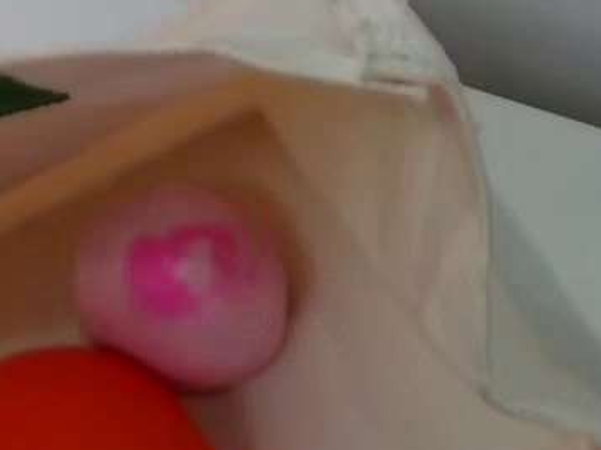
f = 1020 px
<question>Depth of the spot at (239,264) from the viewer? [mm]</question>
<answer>The spot at (239,264) sits 301 millimetres from the camera.</answer>
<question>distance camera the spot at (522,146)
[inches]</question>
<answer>The estimated depth of the spot at (522,146) from the camera is 13.5 inches.</answer>
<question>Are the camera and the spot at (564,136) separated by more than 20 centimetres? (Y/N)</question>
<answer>Y.</answer>
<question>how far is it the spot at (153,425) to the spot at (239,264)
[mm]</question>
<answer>The spot at (153,425) and the spot at (239,264) sit about 55 millimetres from each other.</answer>
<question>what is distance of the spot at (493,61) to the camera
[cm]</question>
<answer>The range from the camera to the spot at (493,61) is 40.0 centimetres.</answer>
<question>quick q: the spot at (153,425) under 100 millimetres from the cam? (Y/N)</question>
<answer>N.</answer>
